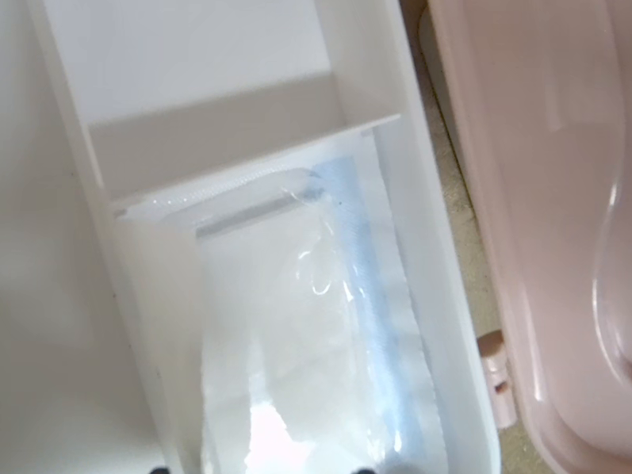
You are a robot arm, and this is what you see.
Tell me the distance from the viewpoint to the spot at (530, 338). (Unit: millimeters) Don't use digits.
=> One hundred fifty-four millimetres
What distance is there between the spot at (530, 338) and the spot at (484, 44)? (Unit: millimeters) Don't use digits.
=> Seventy-five millimetres
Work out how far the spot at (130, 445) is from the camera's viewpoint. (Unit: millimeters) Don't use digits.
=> One hundred twenty-six millimetres
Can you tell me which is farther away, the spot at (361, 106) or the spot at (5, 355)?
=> The spot at (361, 106)
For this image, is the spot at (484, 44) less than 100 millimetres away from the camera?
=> Nope
